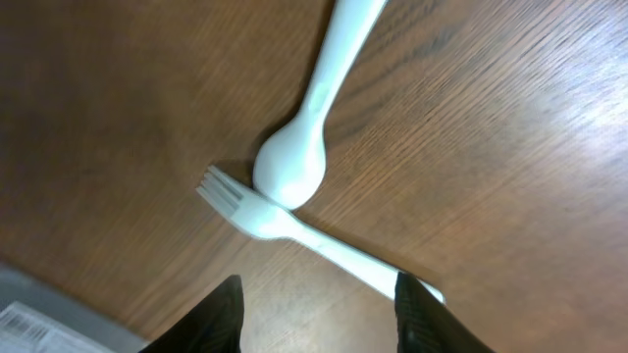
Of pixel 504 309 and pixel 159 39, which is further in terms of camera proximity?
pixel 504 309

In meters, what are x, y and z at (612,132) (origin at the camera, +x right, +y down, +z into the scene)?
(0.136, -0.019, 0.142)

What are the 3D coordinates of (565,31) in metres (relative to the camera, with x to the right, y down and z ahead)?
(0.102, -0.057, 0.126)

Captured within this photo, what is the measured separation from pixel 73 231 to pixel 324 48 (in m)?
0.19

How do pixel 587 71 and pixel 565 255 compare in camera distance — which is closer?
pixel 587 71

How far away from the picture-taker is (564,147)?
147 mm

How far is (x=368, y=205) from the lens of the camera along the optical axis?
6.71 inches

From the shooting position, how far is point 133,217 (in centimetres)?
18.8

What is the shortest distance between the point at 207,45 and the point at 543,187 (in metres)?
0.17

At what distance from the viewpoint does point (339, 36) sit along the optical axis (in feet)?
0.44

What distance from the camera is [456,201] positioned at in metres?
0.17

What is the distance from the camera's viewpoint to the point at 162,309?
0.732 feet

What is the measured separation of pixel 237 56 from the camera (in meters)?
0.14

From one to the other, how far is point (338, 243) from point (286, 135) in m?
0.07

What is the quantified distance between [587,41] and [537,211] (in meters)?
0.08

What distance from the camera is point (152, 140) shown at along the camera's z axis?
16.4 cm

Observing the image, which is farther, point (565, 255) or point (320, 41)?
point (565, 255)

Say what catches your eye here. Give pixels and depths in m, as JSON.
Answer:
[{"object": "spoon", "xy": [316, 98], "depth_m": 0.144}, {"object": "fork", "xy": [293, 230], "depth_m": 0.177}]
